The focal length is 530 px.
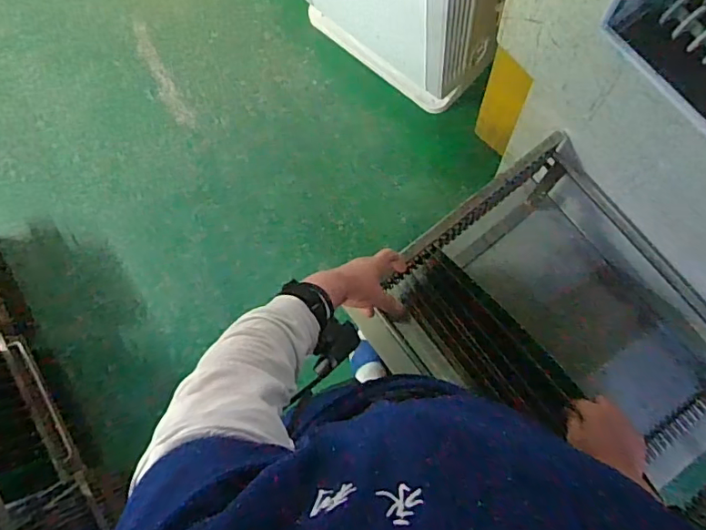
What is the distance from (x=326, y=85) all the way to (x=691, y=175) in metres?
1.33

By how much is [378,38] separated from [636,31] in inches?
41.84

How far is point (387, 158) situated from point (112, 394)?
109.5 centimetres

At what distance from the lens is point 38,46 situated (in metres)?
1.93

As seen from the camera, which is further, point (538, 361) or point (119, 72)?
point (119, 72)

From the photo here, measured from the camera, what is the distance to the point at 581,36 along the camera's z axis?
0.62m

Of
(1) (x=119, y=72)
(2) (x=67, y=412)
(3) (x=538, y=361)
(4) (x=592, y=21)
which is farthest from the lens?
(1) (x=119, y=72)

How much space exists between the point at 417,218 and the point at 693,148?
3.424 feet

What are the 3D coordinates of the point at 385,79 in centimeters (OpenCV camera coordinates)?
(10.9, -62.1, 173.0)

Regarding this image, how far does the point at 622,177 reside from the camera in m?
0.76

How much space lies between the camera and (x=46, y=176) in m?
1.79

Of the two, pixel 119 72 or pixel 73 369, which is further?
pixel 119 72

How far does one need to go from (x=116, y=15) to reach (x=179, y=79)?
408mm

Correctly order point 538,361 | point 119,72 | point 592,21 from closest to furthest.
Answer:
point 592,21, point 538,361, point 119,72

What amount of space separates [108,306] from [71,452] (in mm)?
440

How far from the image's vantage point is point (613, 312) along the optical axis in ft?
3.34

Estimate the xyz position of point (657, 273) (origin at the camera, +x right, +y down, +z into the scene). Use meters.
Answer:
(0.495, 0.012, 0.856)

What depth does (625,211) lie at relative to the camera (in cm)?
81.5

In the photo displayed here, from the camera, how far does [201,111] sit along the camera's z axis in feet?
5.78

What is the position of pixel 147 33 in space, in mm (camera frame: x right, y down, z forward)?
(-734, -833, 1871)

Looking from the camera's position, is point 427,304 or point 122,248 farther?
point 122,248

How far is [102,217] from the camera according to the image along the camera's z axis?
1.74 m

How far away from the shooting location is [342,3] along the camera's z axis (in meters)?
1.57
